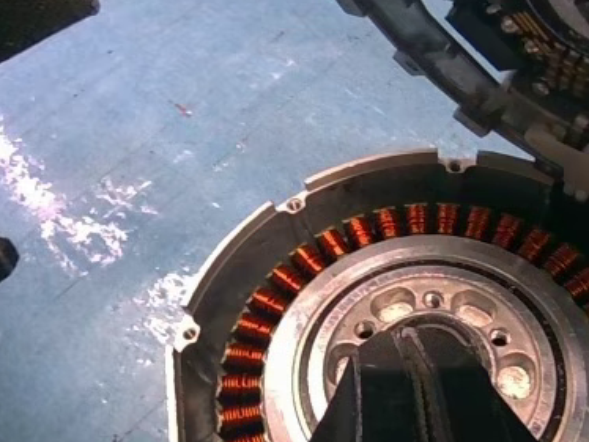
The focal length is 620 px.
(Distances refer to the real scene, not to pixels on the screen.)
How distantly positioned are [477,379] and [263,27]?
0.168 m

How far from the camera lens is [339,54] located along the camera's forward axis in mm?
204

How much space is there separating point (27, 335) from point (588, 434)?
0.138m

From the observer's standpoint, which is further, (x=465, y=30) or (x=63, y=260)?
(x=63, y=260)

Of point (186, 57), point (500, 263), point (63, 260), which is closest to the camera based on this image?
point (500, 263)

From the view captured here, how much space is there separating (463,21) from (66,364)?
0.124m

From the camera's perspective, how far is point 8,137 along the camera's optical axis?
214mm

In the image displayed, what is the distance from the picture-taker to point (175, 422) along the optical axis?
104 millimetres

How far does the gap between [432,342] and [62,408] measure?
0.330 feet

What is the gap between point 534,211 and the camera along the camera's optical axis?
0.125m

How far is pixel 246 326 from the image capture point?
0.404ft

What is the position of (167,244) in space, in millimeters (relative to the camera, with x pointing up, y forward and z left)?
(-7, 175, 35)

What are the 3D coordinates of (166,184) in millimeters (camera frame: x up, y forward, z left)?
(10, 188, 38)

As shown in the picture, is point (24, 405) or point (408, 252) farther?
point (24, 405)

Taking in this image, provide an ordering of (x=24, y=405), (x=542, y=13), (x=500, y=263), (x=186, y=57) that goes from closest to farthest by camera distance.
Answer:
(x=542, y=13), (x=500, y=263), (x=24, y=405), (x=186, y=57)

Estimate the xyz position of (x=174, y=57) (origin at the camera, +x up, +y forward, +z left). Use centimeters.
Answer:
(5.5, 22.0, 4.1)

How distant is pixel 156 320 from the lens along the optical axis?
16.1 centimetres

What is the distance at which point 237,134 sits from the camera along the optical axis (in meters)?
0.194

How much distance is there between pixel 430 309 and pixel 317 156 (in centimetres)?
7.7

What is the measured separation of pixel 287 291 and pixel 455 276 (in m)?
0.034

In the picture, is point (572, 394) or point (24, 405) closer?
point (572, 394)

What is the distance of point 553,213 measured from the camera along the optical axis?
0.403 feet

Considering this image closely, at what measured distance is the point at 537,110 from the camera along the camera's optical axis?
104mm
